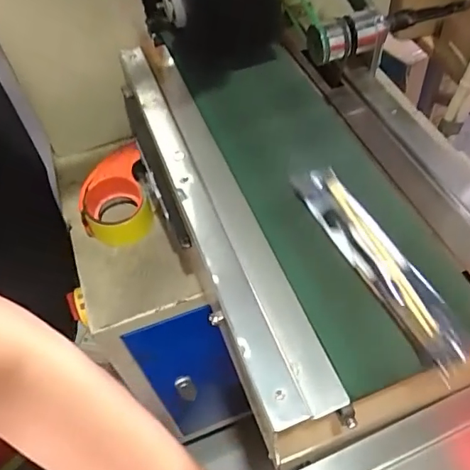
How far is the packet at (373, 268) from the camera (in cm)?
46.5
